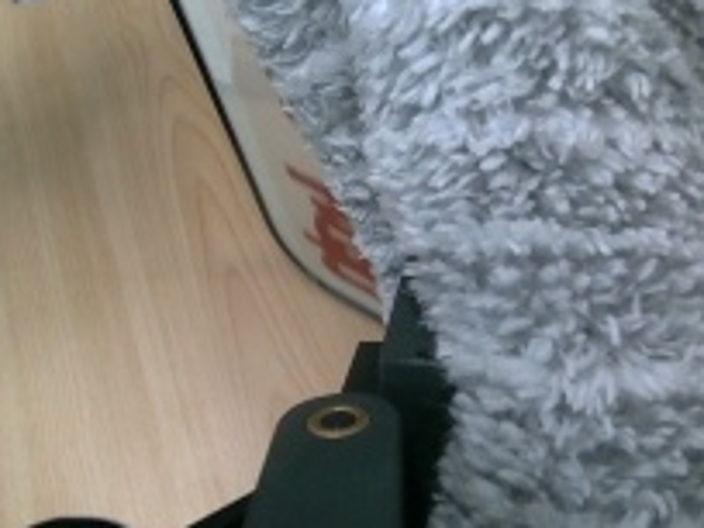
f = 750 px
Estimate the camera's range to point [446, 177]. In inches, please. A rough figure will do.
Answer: The camera is 3 inches from point [446, 177].
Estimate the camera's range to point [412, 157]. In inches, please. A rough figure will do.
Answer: The camera is 3 inches from point [412, 157].
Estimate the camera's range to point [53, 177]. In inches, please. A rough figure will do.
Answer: The camera is 15 inches from point [53, 177].
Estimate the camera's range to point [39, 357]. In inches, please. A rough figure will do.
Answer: The camera is 13 inches from point [39, 357].
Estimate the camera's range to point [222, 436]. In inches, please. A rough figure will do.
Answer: The camera is 11 inches from point [222, 436].
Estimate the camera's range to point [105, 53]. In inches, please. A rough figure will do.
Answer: The camera is 16 inches from point [105, 53].
